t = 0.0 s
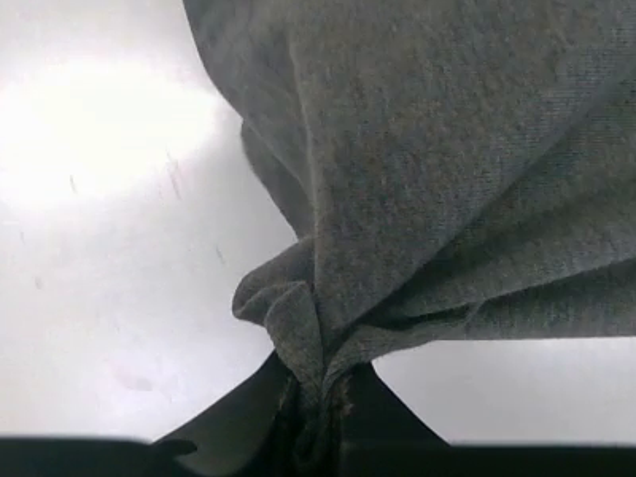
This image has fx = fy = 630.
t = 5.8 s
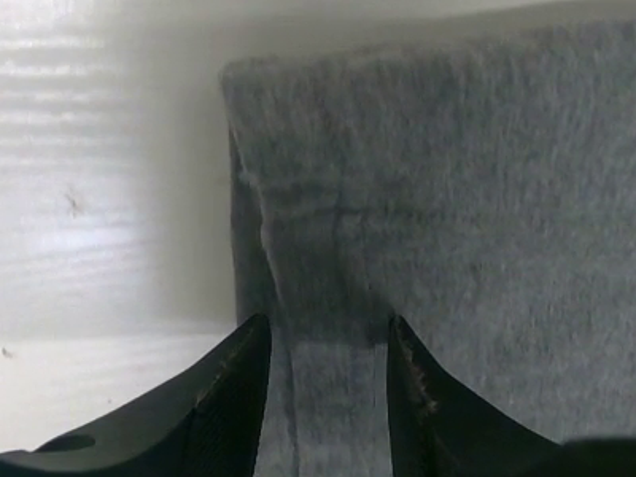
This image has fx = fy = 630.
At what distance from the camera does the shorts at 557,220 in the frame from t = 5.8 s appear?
144 mm
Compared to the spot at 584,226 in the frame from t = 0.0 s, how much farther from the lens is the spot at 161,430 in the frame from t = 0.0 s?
131 mm
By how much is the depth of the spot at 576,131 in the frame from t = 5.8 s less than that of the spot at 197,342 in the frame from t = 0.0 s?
139 mm
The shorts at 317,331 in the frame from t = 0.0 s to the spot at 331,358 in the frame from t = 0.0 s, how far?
14 mm
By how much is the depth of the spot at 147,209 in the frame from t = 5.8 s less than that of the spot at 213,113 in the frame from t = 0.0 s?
112 mm
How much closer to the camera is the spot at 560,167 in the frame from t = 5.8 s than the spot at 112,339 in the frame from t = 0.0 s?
130 mm
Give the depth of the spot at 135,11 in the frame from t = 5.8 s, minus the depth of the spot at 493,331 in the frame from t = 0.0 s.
-39 mm
